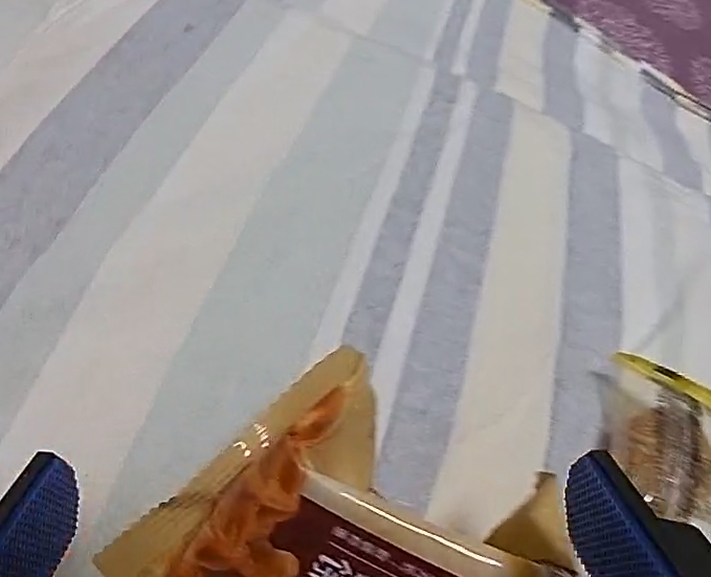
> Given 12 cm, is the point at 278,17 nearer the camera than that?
no
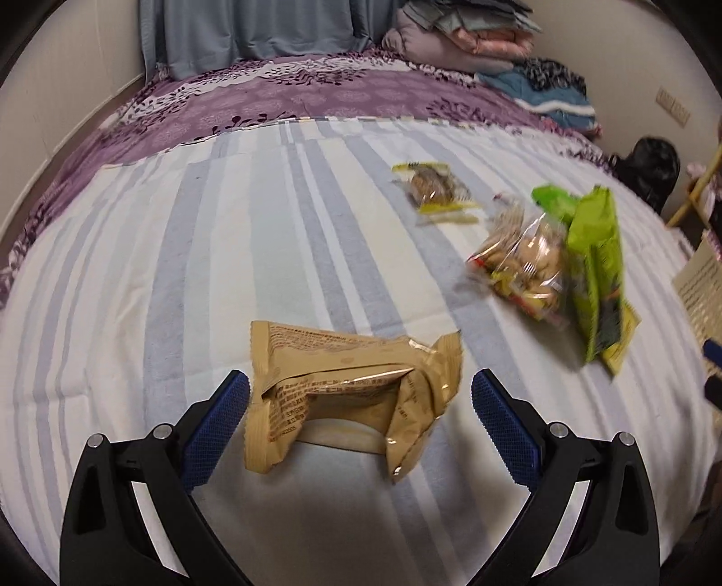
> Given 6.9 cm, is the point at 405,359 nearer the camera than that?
no
